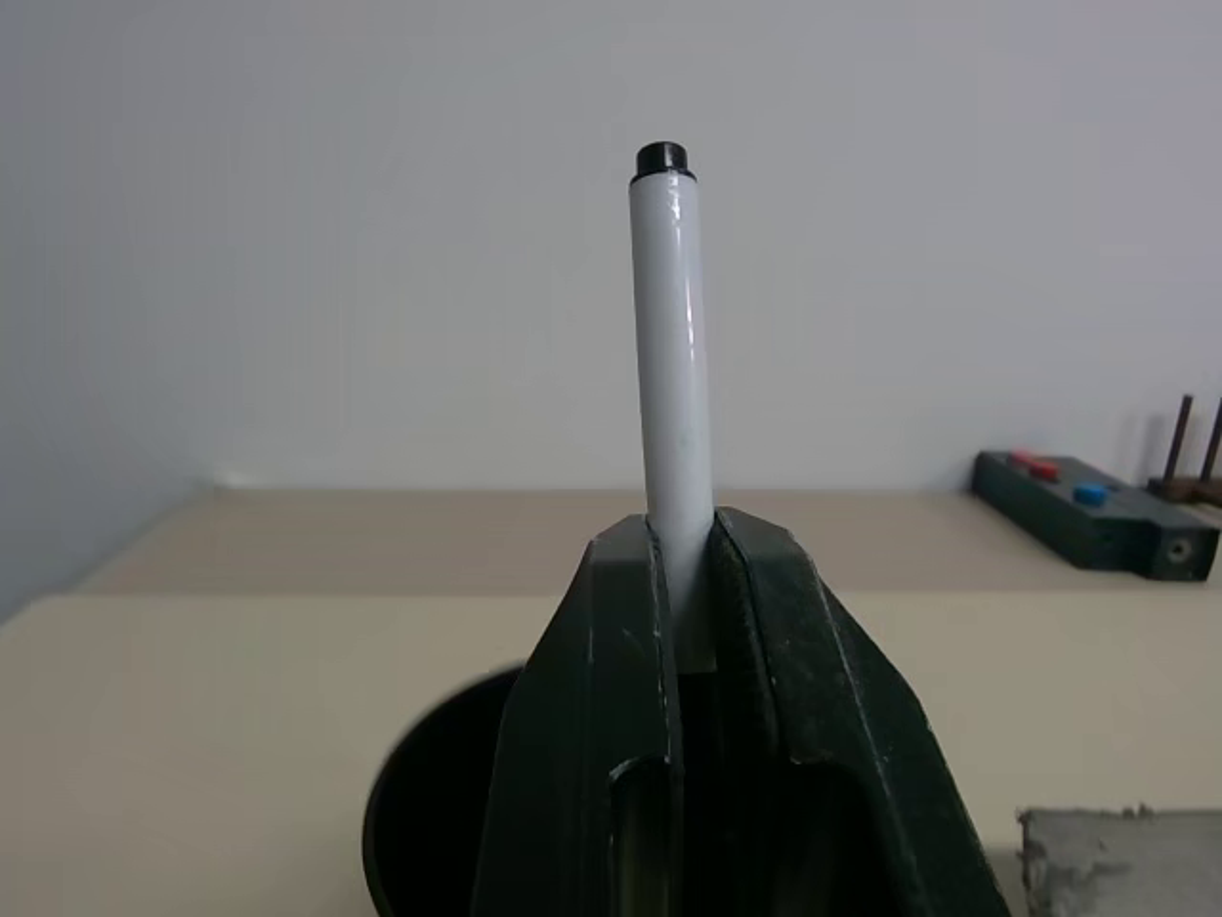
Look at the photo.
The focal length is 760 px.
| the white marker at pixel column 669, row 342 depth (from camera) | 9.3 centimetres |
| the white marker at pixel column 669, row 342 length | 5.8 centimetres |
